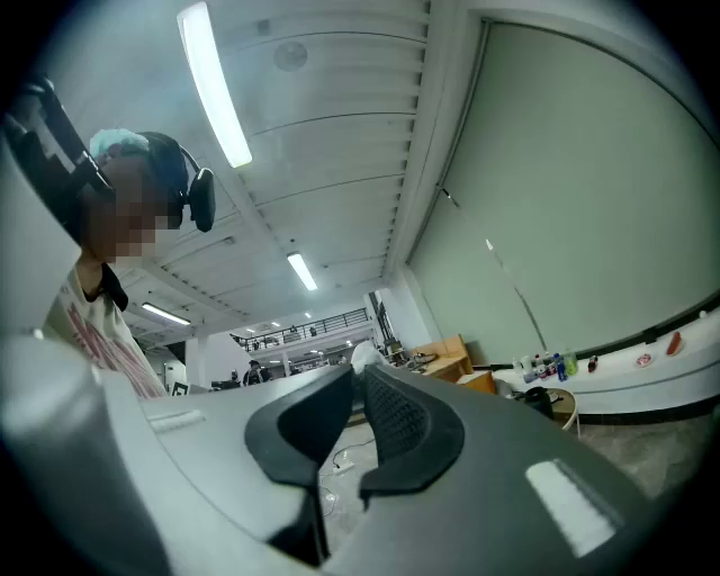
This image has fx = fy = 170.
Q: distance between the spot at column 407, row 190 and the spot at column 308, row 162? Use meters. Leave out the unit.
1.29
Along the viewing direction, how far away is the spot at column 459, row 331? Use meters. Leave out the unit.
2.21
Give an estimate of the distance between the spot at column 459, row 168 and the spot at column 484, row 329. Use meters. Leave out the unit.
1.81
Which has the larger depth value, the spot at column 459, row 168 or the spot at column 484, row 329?
spot at column 484, row 329
What's the depth of the spot at column 407, row 190 in this frame? Use meters. Leave out the unit.
2.07
